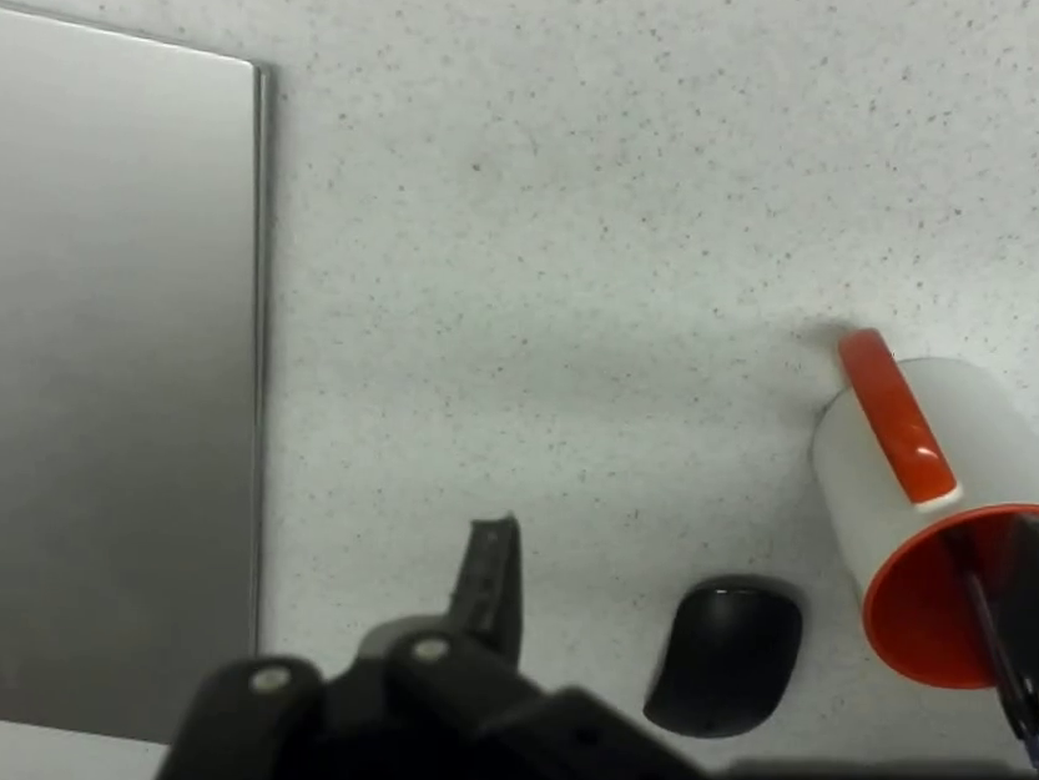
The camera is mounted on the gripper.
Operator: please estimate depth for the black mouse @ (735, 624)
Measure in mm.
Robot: 426 mm
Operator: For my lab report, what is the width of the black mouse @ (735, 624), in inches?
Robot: 2.5 in
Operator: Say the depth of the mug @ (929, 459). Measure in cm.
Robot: 29.4 cm
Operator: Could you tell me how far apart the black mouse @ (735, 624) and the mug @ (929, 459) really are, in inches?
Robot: 6.3 in
